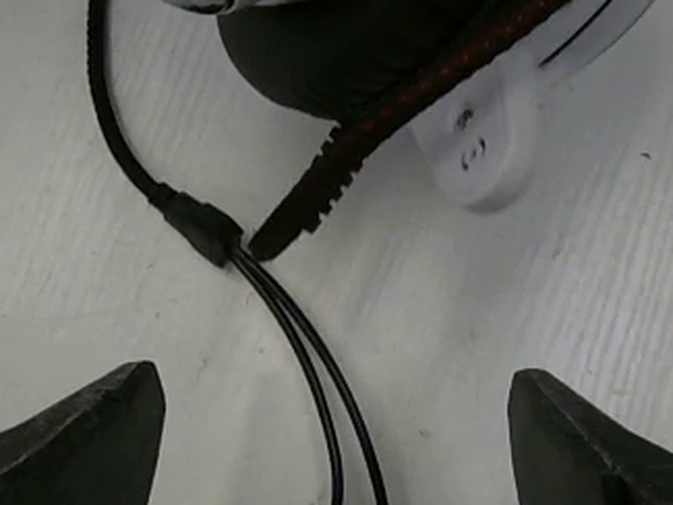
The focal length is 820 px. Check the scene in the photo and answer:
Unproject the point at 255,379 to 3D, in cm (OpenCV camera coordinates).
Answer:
(-2.1, 3.4, 21.5)

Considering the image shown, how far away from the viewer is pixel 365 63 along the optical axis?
11.5 centimetres

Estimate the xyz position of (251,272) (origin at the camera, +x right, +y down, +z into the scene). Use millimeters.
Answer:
(-22, 5, 218)

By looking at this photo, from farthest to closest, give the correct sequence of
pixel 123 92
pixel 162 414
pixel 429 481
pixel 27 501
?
pixel 123 92 → pixel 429 481 → pixel 162 414 → pixel 27 501

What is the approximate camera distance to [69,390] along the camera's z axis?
21.9 centimetres

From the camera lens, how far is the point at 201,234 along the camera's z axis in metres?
0.22

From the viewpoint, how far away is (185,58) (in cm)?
23.0

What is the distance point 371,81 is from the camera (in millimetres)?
118

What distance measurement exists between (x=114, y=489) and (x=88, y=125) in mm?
133

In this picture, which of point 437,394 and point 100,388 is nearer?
point 100,388

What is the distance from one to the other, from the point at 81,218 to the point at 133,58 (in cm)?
4.7

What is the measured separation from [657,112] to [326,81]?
129mm

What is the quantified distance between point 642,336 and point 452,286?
51 mm

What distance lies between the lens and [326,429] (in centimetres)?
20.9

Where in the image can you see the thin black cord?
(361,429)

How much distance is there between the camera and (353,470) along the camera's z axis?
21.0 cm

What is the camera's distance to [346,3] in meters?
0.11

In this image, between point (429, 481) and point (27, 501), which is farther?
point (429, 481)
